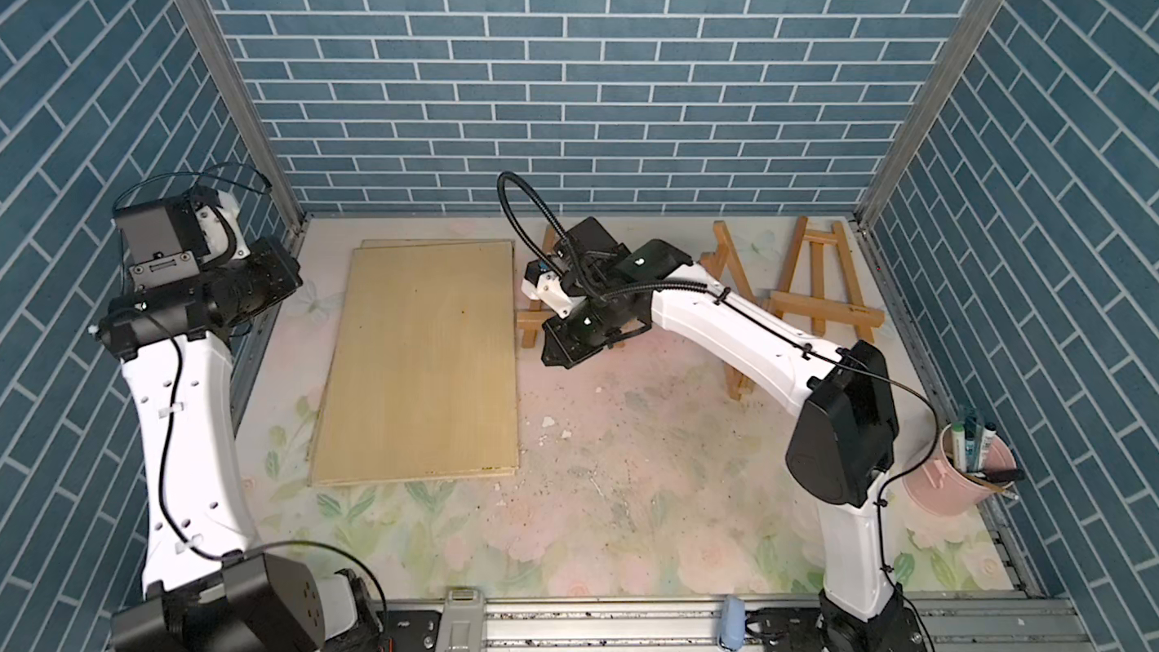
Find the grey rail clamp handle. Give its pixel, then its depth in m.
(460, 623), 0.739 m
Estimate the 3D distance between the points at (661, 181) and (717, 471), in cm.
56.9
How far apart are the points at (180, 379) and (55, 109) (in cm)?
44.3
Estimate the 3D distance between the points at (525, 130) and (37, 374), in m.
0.772
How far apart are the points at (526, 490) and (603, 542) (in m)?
0.132
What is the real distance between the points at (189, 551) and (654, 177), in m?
0.986
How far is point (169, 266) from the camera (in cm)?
52.2
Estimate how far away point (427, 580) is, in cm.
80.6
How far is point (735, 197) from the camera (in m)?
1.239
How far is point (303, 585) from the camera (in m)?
0.456
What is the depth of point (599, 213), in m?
1.258
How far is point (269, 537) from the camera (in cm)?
83.4
